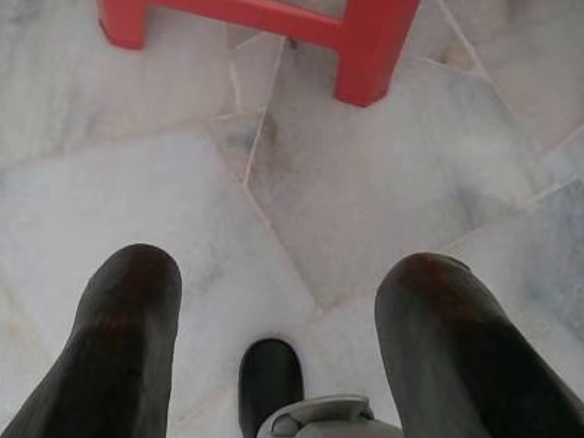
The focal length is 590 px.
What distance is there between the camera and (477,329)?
7.9 centimetres

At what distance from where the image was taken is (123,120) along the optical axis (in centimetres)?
67.0

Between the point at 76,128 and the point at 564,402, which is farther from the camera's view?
the point at 76,128

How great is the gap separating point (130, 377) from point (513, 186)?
696 mm

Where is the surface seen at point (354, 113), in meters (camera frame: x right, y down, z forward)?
(0.071, -0.121, 0.697)

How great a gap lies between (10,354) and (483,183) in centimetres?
57.4

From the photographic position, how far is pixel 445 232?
686 millimetres

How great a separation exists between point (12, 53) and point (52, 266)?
0.850ft

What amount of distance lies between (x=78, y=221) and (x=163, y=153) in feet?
0.410

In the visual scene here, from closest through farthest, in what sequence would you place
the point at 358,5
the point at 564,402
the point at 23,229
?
the point at 564,402, the point at 358,5, the point at 23,229

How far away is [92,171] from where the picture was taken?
658 millimetres

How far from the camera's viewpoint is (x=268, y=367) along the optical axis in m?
0.602

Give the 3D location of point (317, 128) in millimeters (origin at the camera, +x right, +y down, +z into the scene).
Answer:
(28, -104, 690)

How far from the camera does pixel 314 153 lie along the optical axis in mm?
684

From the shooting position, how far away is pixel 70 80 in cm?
67.3

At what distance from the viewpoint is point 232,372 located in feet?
2.086

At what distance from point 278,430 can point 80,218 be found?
403 mm

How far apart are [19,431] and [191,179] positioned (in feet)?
2.018

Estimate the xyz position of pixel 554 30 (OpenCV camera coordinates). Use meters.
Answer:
(0.310, -0.222, 0.739)

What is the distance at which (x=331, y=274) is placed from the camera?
2.179ft

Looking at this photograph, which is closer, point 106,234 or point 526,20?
point 106,234

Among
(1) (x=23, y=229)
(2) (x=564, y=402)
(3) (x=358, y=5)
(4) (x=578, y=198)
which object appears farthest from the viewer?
(4) (x=578, y=198)
